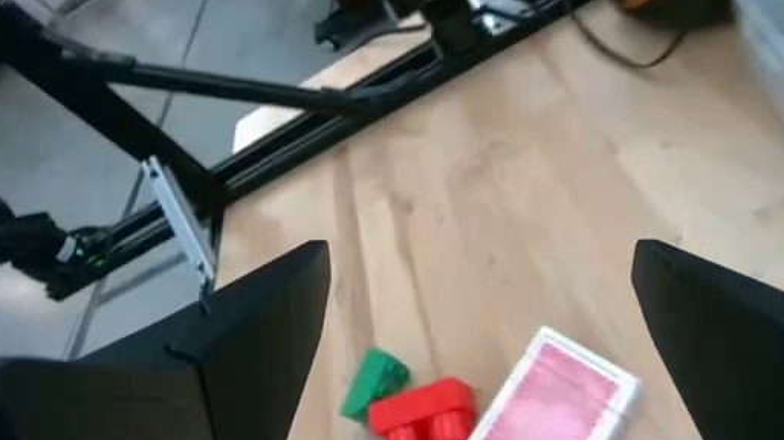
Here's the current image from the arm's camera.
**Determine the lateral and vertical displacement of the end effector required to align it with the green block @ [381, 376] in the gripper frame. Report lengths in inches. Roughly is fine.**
Left: 2 in and down: 7 in.

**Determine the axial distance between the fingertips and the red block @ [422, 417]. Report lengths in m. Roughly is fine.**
Around 0.14 m.

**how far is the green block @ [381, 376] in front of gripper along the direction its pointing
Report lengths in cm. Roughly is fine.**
Around 17 cm.

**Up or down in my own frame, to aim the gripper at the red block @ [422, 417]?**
Down.

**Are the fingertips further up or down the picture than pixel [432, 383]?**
Up.

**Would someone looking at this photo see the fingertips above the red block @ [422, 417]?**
Yes.

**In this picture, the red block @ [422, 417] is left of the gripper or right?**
Left.

